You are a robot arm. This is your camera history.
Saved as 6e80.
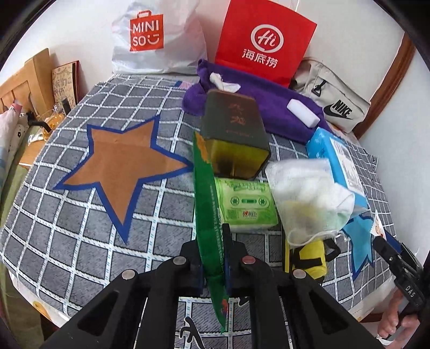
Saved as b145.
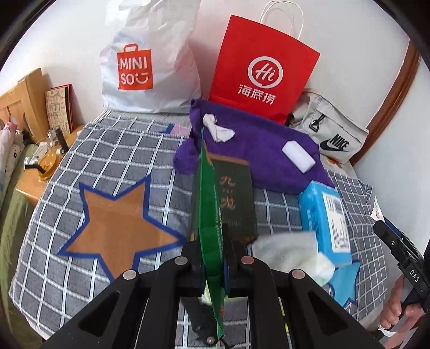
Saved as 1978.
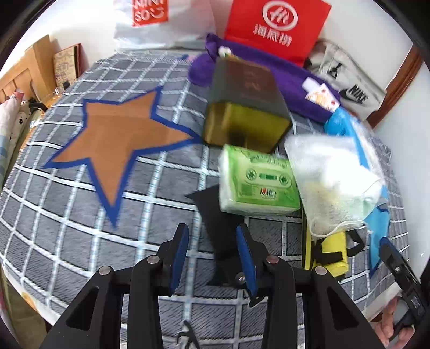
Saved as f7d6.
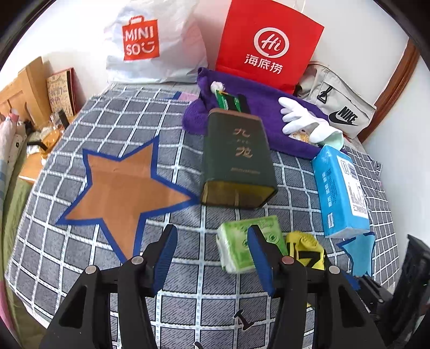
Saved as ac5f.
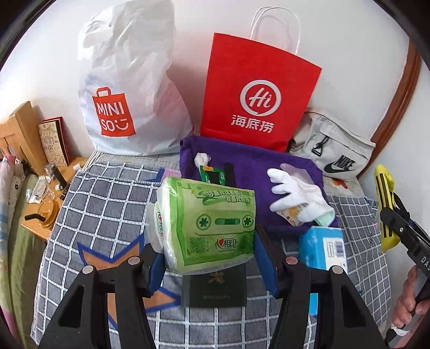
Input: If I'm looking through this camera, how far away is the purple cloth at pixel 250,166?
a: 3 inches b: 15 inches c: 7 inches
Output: b: 15 inches
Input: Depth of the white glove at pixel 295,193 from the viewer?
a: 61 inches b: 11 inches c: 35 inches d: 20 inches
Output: b: 11 inches
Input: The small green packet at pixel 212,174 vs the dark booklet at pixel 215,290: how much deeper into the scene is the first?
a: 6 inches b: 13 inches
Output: a: 6 inches
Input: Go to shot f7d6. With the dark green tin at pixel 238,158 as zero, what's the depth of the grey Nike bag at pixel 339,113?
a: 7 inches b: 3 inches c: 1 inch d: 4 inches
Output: a: 7 inches
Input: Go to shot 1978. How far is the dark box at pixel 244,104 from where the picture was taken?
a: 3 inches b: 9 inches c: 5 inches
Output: c: 5 inches
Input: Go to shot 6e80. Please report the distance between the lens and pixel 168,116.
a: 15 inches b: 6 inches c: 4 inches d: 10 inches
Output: d: 10 inches
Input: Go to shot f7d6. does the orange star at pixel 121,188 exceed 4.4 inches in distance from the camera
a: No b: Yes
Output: b: Yes
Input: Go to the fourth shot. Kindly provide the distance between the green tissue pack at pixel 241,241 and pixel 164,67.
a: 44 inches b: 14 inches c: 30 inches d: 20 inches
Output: b: 14 inches
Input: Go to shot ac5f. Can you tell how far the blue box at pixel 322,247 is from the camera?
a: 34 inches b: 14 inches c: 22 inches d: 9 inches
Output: d: 9 inches
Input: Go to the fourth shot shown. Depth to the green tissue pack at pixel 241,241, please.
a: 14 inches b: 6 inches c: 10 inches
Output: b: 6 inches
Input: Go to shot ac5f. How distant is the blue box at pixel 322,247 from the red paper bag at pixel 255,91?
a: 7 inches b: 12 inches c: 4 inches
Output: b: 12 inches
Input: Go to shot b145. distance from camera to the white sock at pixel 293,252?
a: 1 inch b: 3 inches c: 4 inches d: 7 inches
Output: d: 7 inches
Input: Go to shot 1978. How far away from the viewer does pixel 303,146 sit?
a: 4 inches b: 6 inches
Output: b: 6 inches
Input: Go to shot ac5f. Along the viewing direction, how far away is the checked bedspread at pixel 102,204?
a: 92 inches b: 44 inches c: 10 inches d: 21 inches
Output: c: 10 inches
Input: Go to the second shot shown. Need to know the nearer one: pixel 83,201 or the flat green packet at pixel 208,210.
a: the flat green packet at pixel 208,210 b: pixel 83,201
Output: a: the flat green packet at pixel 208,210
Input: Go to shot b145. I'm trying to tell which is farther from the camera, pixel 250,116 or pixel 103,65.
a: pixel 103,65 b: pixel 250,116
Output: b: pixel 250,116
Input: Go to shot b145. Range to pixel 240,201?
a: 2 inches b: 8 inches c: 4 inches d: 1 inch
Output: b: 8 inches
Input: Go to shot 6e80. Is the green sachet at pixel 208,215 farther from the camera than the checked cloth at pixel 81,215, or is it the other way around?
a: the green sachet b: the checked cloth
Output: b: the checked cloth
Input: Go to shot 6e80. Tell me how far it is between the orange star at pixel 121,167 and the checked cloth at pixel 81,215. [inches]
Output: 3 inches
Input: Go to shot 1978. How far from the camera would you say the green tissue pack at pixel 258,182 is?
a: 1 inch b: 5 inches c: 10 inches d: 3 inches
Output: b: 5 inches
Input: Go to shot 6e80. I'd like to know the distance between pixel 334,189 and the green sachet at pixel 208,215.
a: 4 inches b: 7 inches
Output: b: 7 inches
